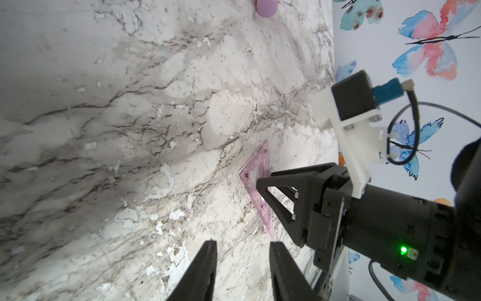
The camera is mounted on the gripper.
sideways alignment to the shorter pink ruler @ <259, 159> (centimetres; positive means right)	2.3
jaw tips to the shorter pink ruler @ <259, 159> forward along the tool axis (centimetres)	13.3
